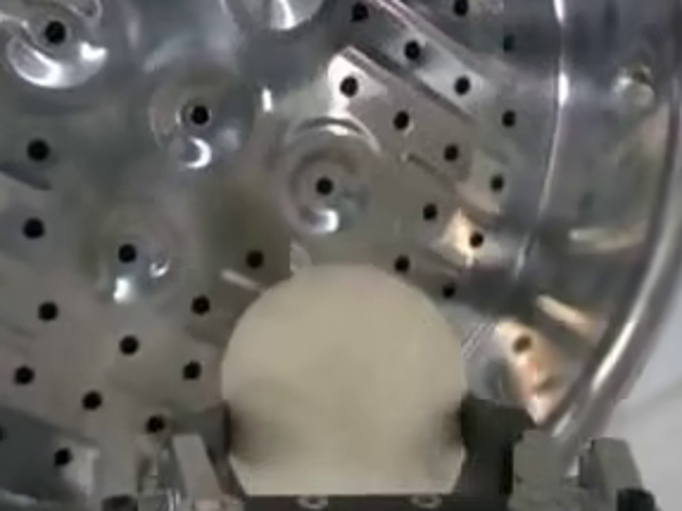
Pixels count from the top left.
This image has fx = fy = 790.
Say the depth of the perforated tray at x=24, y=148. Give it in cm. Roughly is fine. About 24 centimeters.
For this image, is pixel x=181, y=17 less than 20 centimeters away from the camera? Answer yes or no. No.
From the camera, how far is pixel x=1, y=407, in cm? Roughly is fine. About 25 centimeters.
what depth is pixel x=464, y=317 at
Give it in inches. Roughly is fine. About 12 inches.
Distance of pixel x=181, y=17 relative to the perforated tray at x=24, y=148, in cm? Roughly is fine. About 6 centimeters.
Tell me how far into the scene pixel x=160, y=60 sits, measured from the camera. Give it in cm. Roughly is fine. About 24 centimeters.
